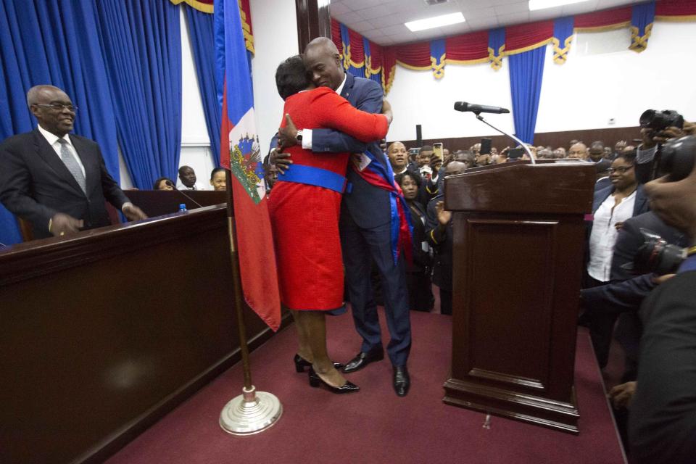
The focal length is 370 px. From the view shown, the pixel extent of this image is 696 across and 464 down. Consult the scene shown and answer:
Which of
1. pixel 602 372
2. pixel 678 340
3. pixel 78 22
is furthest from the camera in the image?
pixel 78 22

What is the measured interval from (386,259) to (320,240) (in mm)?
300

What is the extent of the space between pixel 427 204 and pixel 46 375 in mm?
2122

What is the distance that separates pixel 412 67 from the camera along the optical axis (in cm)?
876

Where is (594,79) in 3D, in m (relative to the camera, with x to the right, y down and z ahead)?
(4.97, -3.07, 7.53)

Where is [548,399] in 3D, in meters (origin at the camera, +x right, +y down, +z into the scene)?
(0.66, 0.55, 1.24)

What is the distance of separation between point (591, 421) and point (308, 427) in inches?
38.2

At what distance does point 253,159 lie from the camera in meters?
1.35

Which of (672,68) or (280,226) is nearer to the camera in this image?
(280,226)

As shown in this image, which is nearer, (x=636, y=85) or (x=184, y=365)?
(x=184, y=365)

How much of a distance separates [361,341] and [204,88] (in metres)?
3.59

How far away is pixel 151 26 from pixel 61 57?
38.6 inches

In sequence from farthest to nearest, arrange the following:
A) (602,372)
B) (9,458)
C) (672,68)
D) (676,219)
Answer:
(672,68) > (602,372) > (9,458) > (676,219)

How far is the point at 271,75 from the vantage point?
3.56 meters

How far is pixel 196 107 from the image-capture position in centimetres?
426

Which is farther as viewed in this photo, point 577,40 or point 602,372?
point 577,40

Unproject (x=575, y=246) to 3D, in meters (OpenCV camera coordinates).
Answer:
(0.68, 0.04, 1.12)

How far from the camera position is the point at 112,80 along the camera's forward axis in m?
3.28

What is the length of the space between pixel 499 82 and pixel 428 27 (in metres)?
1.98

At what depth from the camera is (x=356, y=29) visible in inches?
296

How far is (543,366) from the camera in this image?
48.0 inches

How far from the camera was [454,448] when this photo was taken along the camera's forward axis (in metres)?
1.19

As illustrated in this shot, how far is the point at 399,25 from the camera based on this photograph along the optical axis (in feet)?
24.2
